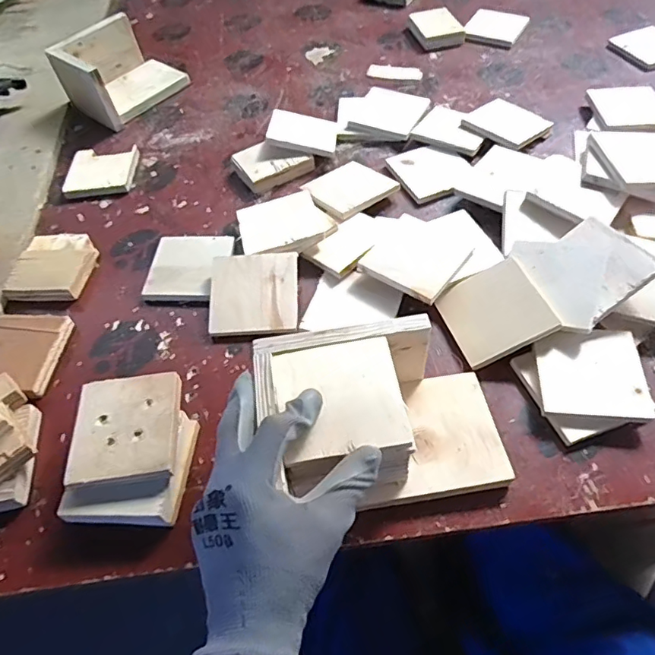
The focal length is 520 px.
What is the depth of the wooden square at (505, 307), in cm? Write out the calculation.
Edges: (451, 336), (539, 291)
Actual size ≈ 9.6 cm
Size in pixels = √((539 − 451)² + (336 − 291)²) = 99 px
Depth = focal length × actual size / size in pixels = 520 × 9.6 / 99 = 50.4 cm
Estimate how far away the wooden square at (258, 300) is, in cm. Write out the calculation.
Edges: (209, 294), (298, 294)
Actual size ≈ 9.3 cm
Size in pixels = 298 − 209 = 89 px
Depth = focal length × actual size / size in pixels = 520 × 9.3 / 89 = 54.3 cm
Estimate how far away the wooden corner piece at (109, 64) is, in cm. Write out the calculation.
Edges: (45, 50), (189, 83)
Actual size ≈ 23.1 cm
Size in pixels = √((189 − 45)² + (83 − 50)²) = 148 px
Depth = focal length × actual size / size in pixels = 520 × 23.1 / 148 = 81.2 cm
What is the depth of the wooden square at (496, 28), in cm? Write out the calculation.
Edges: (466, 23), (522, 33)
Actual size ≈ 9.7 cm
Size in pixels = √((522 − 466)² + (33 − 23)²) = 57 px
Depth = focal length × actual size / size in pixels = 520 × 9.7 / 57 = 88.5 cm
